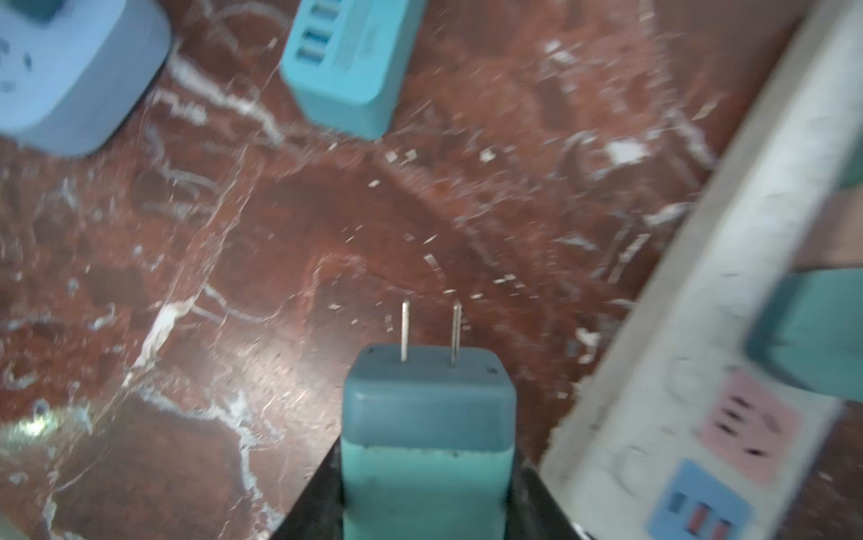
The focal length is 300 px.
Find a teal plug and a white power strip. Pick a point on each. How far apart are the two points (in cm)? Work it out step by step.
Teal plug: pixel (429, 400), depth ≈ 7.0 cm
White power strip: pixel (630, 432), depth ≈ 12.9 cm
Gap across the image ≈ 9.4 cm
Depth gap = 12.9 − 7.0 = 5.9 cm
Straight-line distance = √(gap across the image² + depth gap²) = √(9.4² + 5.9²) = 11.1 cm
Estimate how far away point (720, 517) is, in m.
0.126
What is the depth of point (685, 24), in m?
0.178
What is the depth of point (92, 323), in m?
0.162
